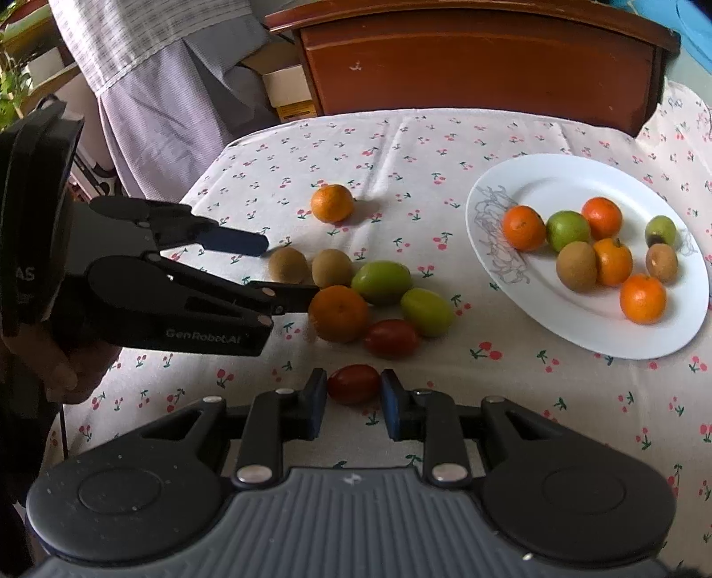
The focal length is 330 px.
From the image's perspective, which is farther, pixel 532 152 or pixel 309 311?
pixel 532 152

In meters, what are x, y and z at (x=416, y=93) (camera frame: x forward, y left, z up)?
(0.341, -0.078, 0.249)

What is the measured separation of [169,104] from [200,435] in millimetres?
623

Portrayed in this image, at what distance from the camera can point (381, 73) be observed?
1.085 ft

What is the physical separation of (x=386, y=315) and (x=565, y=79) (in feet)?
1.139

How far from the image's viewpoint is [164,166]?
54.5 cm

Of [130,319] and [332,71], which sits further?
[332,71]

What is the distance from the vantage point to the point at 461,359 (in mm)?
169

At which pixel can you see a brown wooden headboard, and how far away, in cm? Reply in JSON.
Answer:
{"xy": [481, 58], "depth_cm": 27.7}

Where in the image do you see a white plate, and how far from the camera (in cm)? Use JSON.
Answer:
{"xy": [556, 329], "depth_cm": 15.2}

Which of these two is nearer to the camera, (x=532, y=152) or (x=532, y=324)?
(x=532, y=324)

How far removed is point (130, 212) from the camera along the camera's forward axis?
0.171 m

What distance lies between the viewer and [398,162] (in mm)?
296

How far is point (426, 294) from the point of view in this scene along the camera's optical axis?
7.06 inches

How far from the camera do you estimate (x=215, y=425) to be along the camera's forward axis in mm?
76

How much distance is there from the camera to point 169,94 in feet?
1.451

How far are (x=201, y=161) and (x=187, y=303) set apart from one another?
55.2 cm

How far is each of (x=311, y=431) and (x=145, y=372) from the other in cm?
18.2

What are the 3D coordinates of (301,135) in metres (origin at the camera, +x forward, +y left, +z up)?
(0.384, 0.063, 0.209)
